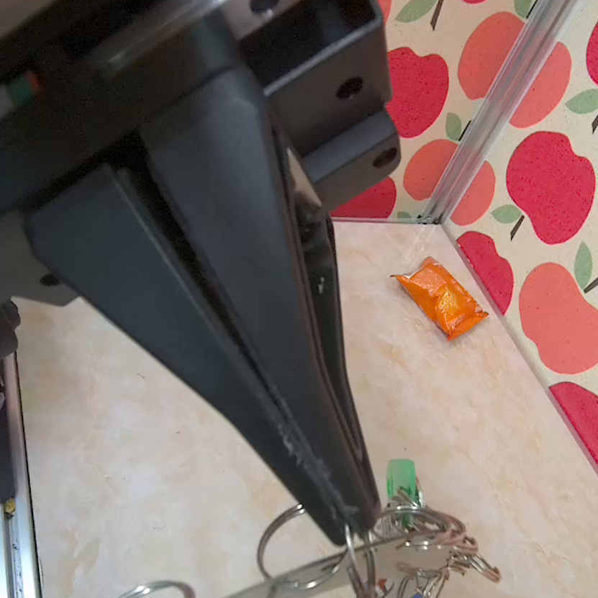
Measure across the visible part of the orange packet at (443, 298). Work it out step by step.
Real span ≈ 12.0 cm
Edge pixels: (417, 270), (470, 328)
Span in pixels = √((470 - 417)² + (328 - 270)²) = 79 px
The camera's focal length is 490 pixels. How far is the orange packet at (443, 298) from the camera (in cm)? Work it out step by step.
Depth = focal length × real span / span in pixels = 490 × 12.0 / 79 = 74.4 cm
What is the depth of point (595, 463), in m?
0.779
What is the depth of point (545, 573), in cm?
60.2
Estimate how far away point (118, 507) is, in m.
0.453
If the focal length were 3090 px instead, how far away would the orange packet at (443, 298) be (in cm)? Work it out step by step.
Depth = focal length × real span / span in pixels = 3090 × 12.0 / 79 = 469.4 cm
